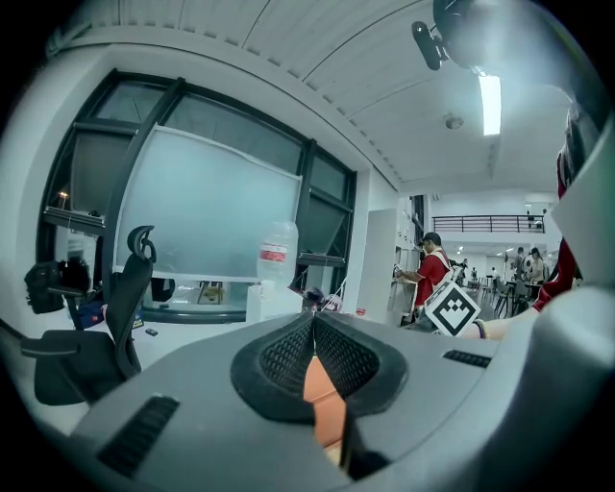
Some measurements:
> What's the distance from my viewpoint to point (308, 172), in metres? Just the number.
1.584
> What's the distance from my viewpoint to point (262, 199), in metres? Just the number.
1.369
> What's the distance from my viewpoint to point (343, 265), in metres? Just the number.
2.047
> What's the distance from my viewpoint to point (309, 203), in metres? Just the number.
1.710
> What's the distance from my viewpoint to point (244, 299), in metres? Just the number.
1.484
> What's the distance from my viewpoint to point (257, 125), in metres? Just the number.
1.293
